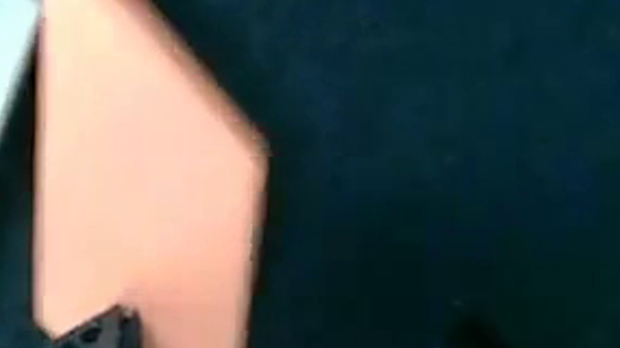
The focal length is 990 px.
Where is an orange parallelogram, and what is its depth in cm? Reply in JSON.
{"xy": [142, 196], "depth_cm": 12.3}
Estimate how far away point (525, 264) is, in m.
0.128
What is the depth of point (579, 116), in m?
0.120
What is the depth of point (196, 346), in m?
0.131
